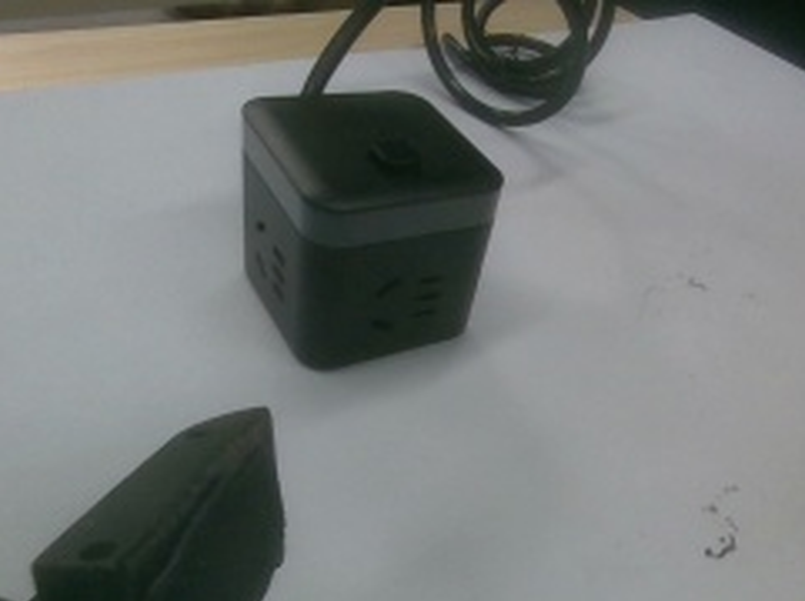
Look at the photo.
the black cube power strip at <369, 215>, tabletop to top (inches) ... 2.4
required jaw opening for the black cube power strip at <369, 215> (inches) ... 2.9
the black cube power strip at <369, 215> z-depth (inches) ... 7.2
